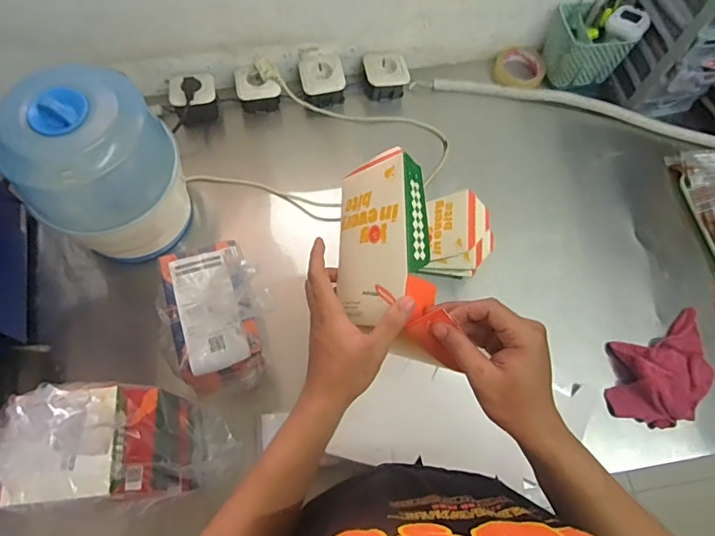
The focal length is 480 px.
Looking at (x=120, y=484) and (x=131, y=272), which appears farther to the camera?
(x=131, y=272)

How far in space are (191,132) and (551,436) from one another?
82.8 centimetres

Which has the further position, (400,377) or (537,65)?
(537,65)

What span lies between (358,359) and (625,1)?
2.949 ft

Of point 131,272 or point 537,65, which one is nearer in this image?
point 131,272

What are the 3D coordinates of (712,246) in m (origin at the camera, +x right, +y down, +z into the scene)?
(0.609, -0.037, 0.843)

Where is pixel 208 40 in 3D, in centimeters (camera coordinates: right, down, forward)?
(-26.4, -40.1, 83.9)

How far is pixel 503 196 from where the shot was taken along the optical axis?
37.17 inches

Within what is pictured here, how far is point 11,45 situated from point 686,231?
1.199m

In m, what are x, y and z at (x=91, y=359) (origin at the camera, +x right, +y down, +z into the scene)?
(-0.523, 0.180, 0.917)

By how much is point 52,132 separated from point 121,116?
83 mm

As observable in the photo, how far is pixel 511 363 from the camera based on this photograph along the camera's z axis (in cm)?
37.7

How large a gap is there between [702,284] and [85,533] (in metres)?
1.578

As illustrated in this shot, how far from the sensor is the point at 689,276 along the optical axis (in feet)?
2.721

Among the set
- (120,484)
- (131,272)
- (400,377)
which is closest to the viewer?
(120,484)

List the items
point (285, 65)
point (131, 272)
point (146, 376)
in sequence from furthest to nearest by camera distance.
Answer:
point (146, 376) → point (285, 65) → point (131, 272)

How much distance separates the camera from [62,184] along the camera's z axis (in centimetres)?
57.5

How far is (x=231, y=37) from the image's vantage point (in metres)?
0.843

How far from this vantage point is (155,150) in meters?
0.664

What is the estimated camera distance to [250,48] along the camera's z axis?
866mm

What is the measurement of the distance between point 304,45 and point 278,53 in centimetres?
5.0

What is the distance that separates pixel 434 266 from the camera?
78.0cm

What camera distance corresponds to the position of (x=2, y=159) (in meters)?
0.564
